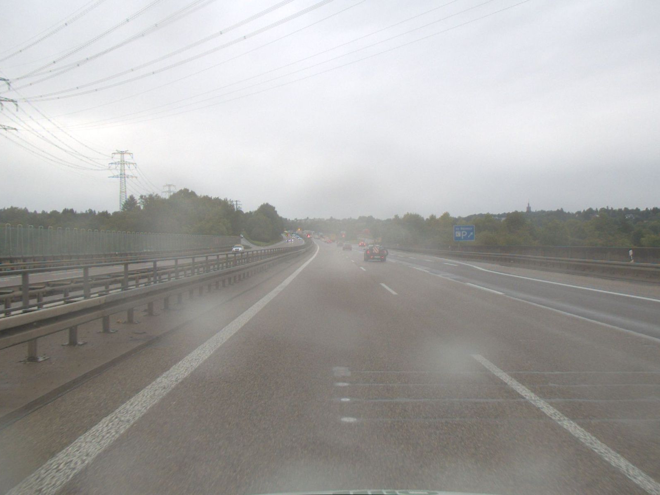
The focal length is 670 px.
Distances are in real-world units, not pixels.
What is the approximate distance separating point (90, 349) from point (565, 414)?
252 inches

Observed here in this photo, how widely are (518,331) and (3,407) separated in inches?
345

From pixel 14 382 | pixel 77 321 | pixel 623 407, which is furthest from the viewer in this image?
pixel 77 321

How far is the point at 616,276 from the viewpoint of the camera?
3206 cm

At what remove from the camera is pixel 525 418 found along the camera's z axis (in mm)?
6032

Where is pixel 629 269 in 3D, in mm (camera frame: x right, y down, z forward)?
(15662, 1078, 34402)

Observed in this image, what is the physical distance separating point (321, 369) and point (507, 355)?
287 cm

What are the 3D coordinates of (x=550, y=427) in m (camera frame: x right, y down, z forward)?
(1.94, 1.51, 5.81)

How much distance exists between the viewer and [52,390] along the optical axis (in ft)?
22.1

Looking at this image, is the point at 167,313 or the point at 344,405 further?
the point at 167,313

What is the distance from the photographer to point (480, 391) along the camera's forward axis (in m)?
7.09

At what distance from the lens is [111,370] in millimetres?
8182

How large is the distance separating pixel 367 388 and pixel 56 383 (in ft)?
10.7

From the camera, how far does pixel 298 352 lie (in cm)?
982

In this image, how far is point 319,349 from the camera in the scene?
9977 millimetres

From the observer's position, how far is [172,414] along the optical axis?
241 inches

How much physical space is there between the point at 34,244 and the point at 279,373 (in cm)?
5506

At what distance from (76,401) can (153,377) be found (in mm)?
1261

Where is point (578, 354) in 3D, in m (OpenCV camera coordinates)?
(3.59, 1.47, 9.52)

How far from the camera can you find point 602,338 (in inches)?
439

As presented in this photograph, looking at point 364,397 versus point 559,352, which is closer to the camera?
point 364,397

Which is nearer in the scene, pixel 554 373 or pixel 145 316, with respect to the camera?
pixel 554 373

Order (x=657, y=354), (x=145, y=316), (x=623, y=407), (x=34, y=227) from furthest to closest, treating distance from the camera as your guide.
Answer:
(x=34, y=227)
(x=145, y=316)
(x=657, y=354)
(x=623, y=407)
